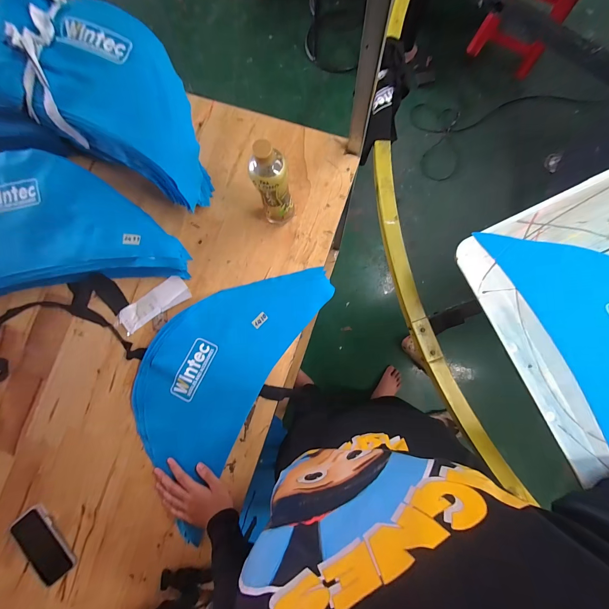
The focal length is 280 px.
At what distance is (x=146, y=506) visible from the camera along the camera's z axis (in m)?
0.574

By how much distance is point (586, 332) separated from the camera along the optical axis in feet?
1.897

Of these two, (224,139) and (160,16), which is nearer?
(224,139)

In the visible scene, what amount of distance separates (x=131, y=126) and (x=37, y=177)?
228mm

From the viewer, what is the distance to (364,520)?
0.223 metres

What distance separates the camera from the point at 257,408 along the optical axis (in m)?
0.584

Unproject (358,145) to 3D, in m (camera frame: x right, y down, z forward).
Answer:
(0.114, -0.335, 0.597)

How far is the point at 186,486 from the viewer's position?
533 millimetres

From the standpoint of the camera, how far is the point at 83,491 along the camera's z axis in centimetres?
57.9

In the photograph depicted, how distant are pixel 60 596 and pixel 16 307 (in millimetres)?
590

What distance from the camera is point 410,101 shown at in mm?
1470

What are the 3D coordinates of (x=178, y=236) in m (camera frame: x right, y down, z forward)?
(-0.279, -0.152, 0.629)

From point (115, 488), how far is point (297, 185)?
741 millimetres

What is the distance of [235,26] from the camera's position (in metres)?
1.638

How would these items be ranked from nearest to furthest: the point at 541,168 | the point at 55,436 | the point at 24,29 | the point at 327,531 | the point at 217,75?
the point at 327,531 → the point at 24,29 → the point at 55,436 → the point at 541,168 → the point at 217,75

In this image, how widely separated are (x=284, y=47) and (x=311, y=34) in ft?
0.633

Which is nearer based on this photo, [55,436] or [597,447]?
[597,447]

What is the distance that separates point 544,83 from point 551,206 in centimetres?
122.7

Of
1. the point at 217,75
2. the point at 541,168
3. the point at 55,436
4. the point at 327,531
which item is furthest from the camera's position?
the point at 217,75

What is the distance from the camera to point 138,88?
1.631 ft

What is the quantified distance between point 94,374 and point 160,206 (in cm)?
39.3

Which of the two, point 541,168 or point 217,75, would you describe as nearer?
point 541,168

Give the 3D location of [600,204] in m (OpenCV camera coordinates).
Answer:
(0.582, -0.197, 0.558)
